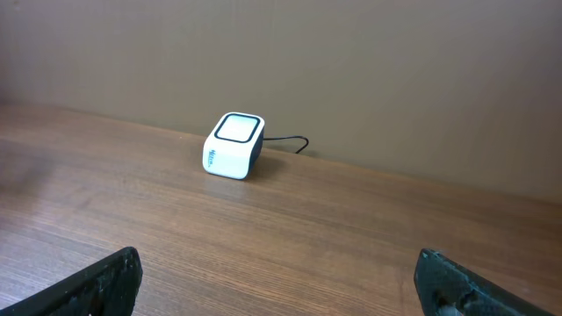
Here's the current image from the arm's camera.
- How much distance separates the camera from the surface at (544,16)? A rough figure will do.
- It's roughly 47 cm from the lens.
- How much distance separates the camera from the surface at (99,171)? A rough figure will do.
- It's roughly 50 cm from the lens.
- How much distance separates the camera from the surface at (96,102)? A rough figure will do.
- It's roughly 76 cm from the lens.
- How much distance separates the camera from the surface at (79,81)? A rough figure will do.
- It's roughly 75 cm from the lens.
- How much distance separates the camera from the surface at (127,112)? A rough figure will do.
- It's roughly 75 cm from the lens.
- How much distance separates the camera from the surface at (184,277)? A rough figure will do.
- It's roughly 31 cm from the lens.
